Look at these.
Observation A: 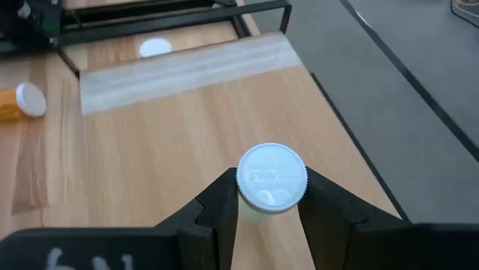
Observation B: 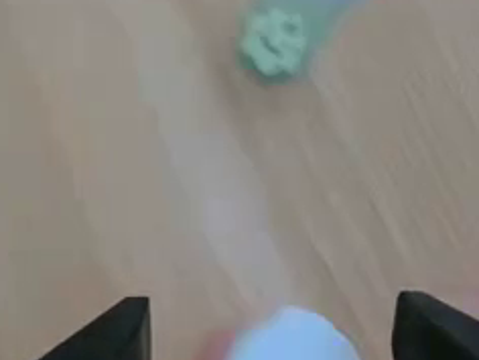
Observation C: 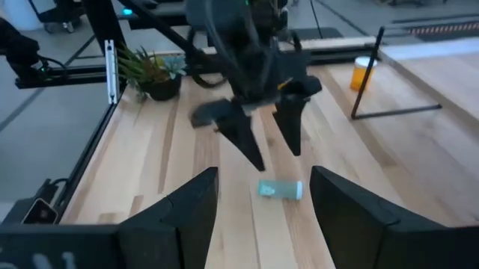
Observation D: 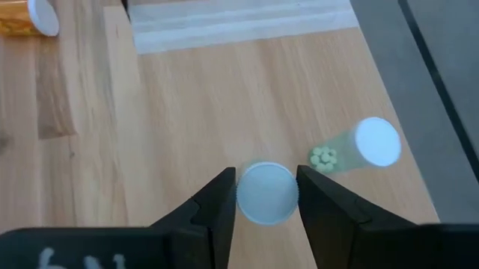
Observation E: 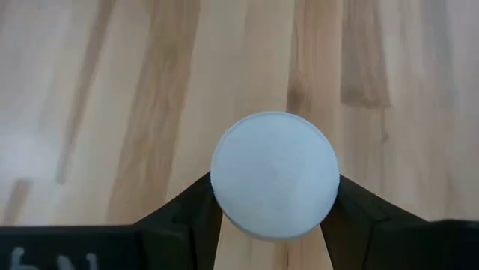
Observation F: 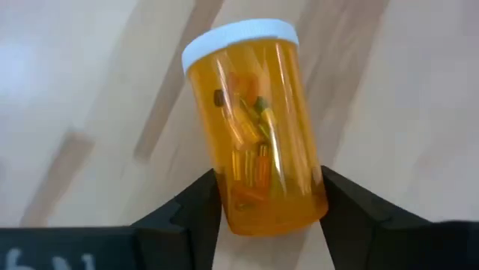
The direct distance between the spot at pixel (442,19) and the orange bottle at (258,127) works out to 14.1 cm.
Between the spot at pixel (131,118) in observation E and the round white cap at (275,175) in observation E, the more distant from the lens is the spot at pixel (131,118) in observation E.
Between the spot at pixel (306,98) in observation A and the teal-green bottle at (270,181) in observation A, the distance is 14.2 cm.
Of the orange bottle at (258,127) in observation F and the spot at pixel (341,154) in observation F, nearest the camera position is the orange bottle at (258,127) in observation F.
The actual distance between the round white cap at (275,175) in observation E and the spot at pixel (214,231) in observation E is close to 3.8 cm.
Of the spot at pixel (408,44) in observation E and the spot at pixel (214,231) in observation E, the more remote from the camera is the spot at pixel (408,44) in observation E.
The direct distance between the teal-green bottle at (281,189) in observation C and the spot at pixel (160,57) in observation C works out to 37.8 cm.
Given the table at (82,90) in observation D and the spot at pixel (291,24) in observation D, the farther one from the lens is the table at (82,90) in observation D.
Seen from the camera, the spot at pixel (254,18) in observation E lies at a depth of 22.4 cm.
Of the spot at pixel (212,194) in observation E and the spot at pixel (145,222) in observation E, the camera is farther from the spot at pixel (212,194) in observation E.
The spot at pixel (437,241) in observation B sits 19.7 cm from the camera.
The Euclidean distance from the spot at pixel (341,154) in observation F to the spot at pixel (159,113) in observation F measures 9.6 cm.
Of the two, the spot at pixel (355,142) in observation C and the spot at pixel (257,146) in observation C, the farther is the spot at pixel (355,142) in observation C.
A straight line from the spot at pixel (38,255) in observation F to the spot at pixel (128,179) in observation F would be 8.4 cm long.
